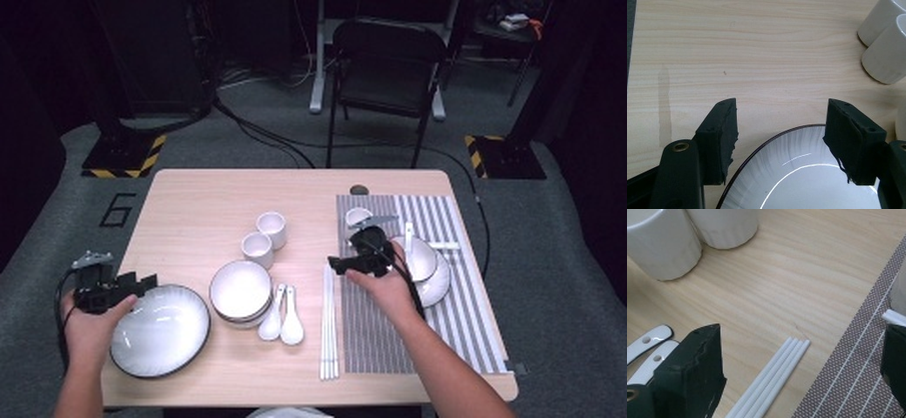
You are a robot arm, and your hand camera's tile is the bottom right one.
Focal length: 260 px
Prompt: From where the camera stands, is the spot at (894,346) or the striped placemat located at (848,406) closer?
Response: spot at (894,346)

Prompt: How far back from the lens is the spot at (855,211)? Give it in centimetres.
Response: 25.9

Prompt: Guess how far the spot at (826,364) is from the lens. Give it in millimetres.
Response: 187

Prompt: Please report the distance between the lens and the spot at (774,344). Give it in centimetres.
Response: 20.1

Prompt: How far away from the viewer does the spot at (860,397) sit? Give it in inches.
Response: 6.8

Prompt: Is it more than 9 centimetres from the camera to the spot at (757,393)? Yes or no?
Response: yes

